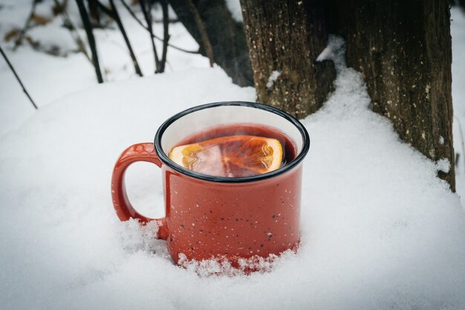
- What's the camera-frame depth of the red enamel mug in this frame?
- 31.9cm
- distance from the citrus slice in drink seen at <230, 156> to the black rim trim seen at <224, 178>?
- 6.0cm
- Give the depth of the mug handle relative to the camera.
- 36.3cm
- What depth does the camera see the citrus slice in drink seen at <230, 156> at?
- 36.9cm
